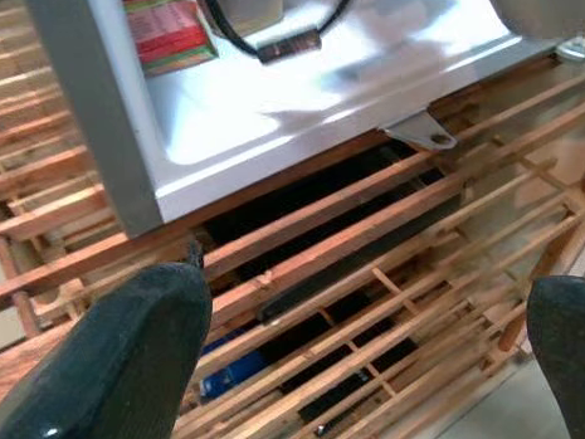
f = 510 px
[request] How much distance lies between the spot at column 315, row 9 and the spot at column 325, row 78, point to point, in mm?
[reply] 86
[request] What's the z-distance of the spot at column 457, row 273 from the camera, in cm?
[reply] 52.1
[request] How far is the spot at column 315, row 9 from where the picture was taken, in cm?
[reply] 38.5
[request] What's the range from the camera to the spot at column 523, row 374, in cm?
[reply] 85.4
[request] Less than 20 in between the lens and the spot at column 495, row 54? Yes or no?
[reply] yes
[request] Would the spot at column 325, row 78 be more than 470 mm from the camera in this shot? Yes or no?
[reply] no
